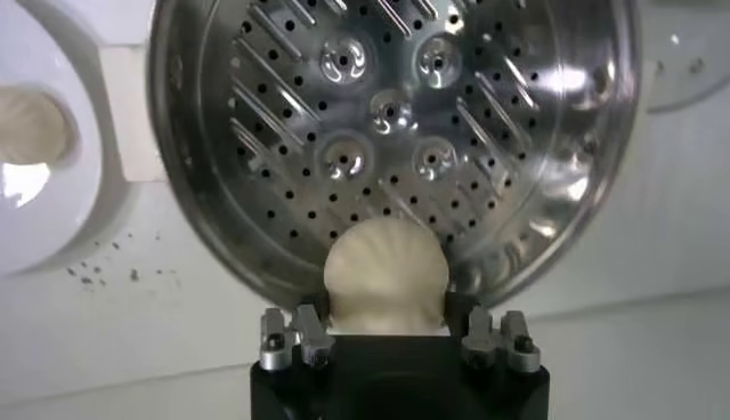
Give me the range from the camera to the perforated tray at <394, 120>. approx. 11.6 inches
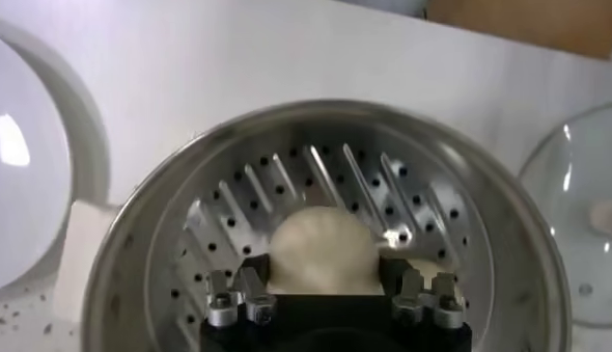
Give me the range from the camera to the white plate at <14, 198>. approx. 15.6 inches
